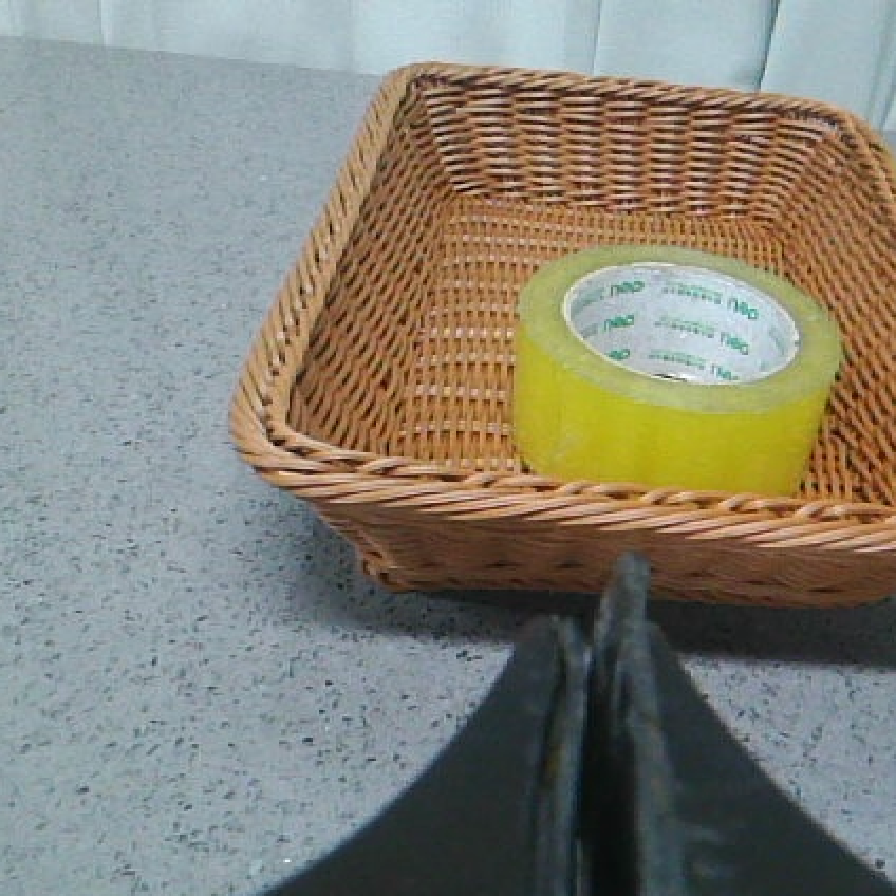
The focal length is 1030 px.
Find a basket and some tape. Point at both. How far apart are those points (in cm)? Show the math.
Basket: at (480, 174), depth ~ 53.4 cm
Tape: at (677, 413), depth ~ 30.9 cm
Gap in the image plane ~ 15.8 cm
Depth gap = 53.4 - 30.9 = 22.5 cm
Distance = sqrt(gap in the image plane**2 + depth gap**2) = sqrt(15.8**2 + 22.5**2) = 27.5 cm
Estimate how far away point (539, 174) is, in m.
0.538
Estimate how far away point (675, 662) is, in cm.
10.6
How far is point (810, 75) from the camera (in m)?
0.707
